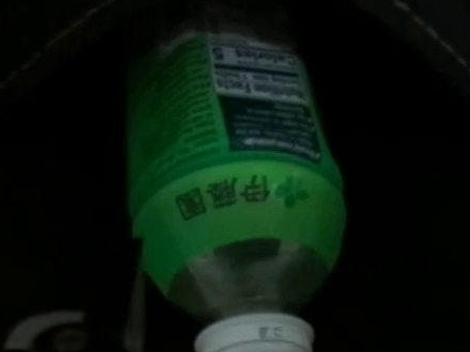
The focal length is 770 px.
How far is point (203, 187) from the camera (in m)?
0.205
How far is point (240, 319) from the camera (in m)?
0.198
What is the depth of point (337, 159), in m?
0.240
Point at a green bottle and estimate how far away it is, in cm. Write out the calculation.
Location: (232, 168)
Opposite edges: (134, 232), (341, 191)
Size in pixels = √((341 − 134)² + (232 − 191)²) = 211 px
True size ≈ 5.8 cm
Depth = focal length × true size / size in pixels = 770 × 5.8 / 211 = 21.2 cm
